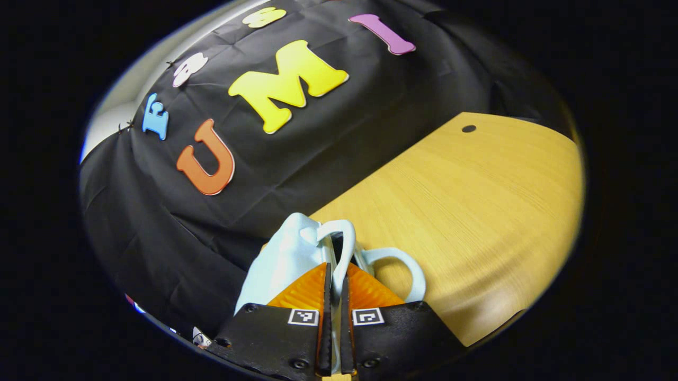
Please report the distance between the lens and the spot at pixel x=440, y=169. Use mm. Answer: roughly 365 millimetres
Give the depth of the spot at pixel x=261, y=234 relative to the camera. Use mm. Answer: roughly 662 millimetres
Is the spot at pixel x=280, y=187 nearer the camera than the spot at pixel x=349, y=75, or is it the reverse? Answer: the spot at pixel x=349, y=75
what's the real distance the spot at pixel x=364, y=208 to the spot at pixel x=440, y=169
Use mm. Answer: roughly 237 millimetres
